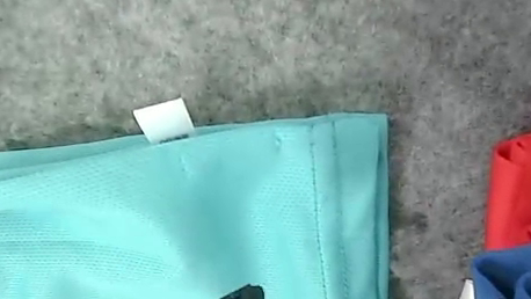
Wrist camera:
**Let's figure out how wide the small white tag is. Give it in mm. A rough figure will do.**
16

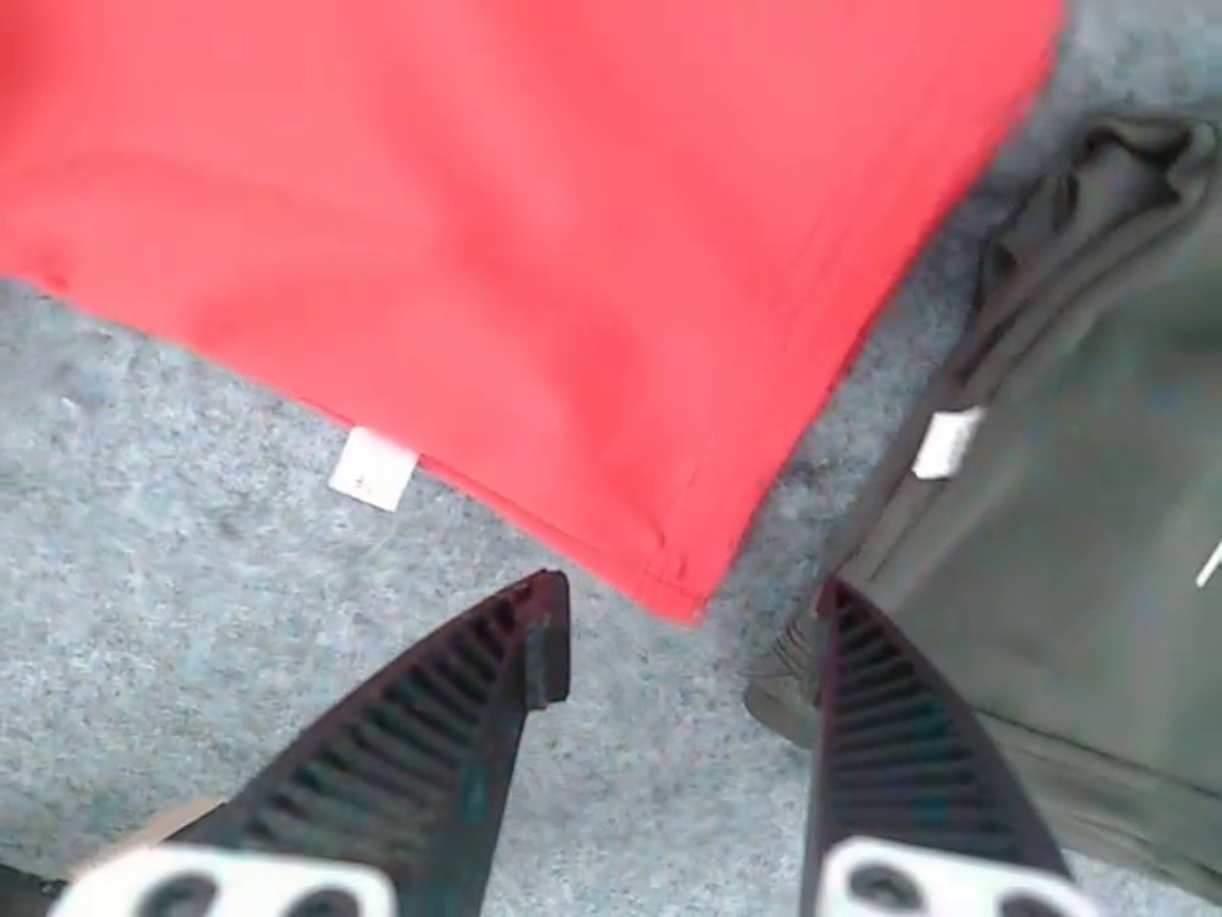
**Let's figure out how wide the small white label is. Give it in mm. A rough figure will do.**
17

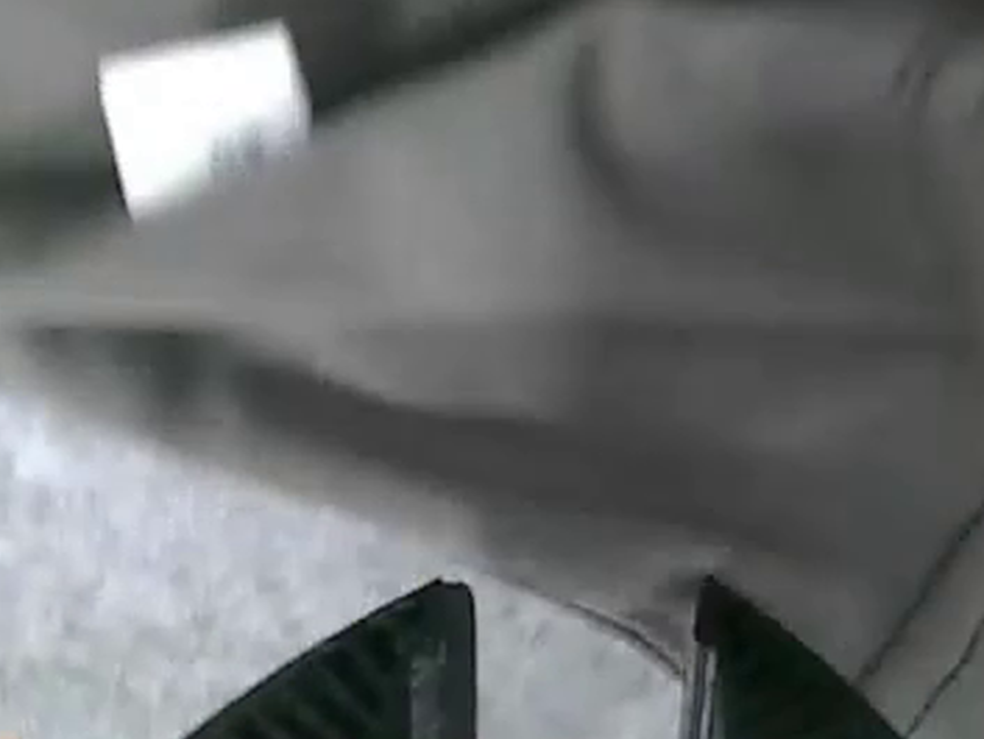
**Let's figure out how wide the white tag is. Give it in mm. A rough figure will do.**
14

